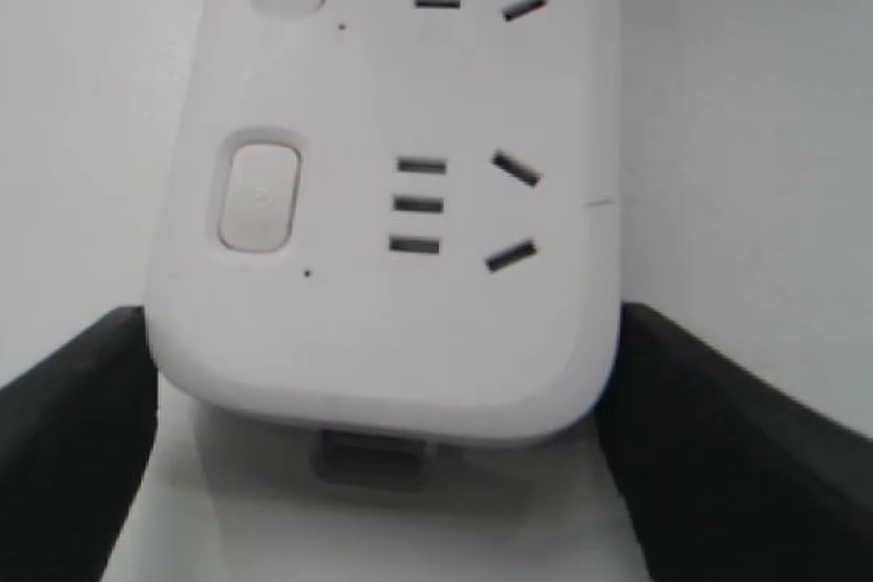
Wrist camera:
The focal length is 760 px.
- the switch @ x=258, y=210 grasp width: 1.1 centimeters.
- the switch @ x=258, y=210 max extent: 1.7 centimeters.
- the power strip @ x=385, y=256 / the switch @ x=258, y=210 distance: 2.1 centimeters.
